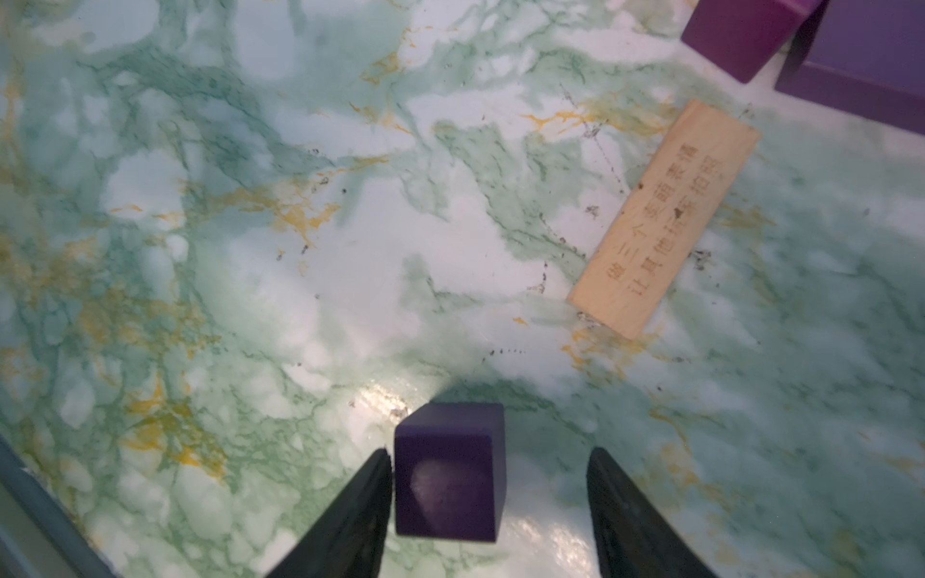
The purple cube located at (x=737, y=31), relative to the gripper: left side or right side? Use a full sentence.
Horizontally, the purple cube located at (x=737, y=31) is offset from the gripper to the right.
Along the approach vector, what's the offset from the TCP to the purple cube located at (x=737, y=31)? A rough figure will do. Use a full sentence.
The approach depth from the fingertips to the purple cube located at (x=737, y=31) is about 7 cm.
